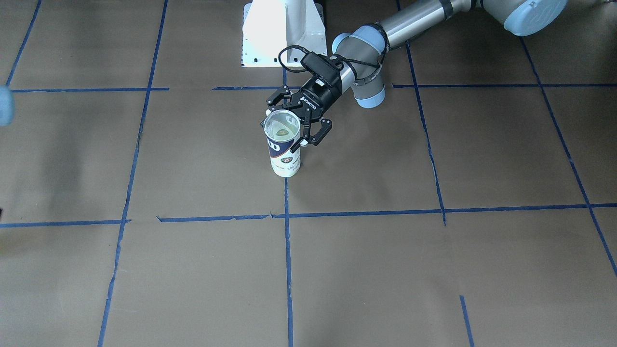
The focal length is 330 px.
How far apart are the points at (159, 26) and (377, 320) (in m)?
1.074
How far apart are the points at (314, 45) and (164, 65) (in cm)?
46.1
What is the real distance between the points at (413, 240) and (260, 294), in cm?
38.9
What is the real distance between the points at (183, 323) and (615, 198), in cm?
113.5
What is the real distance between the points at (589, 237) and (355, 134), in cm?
64.8
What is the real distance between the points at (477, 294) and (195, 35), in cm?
108.7
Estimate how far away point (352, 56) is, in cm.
71.1
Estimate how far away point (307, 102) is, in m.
0.717
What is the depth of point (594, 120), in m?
1.006
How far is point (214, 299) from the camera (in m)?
0.748
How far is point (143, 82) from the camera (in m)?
0.974
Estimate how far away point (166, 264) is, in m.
0.773
